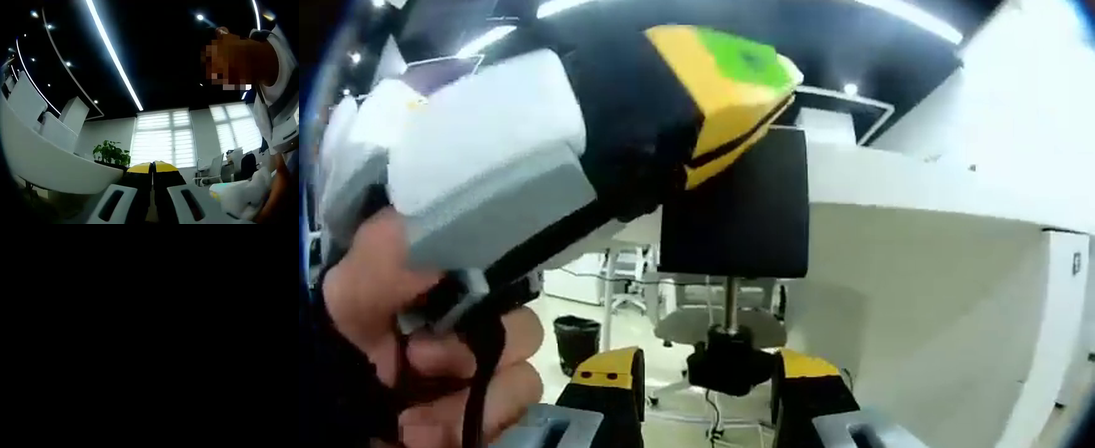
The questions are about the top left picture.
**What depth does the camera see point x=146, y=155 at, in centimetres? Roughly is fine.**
Around 244cm.

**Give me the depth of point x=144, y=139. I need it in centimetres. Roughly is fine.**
Around 275cm.

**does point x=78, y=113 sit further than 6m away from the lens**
No.

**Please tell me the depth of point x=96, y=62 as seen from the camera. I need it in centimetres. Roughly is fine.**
Around 194cm.

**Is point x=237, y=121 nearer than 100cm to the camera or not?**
No.

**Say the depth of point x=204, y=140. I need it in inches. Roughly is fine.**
Around 88in.

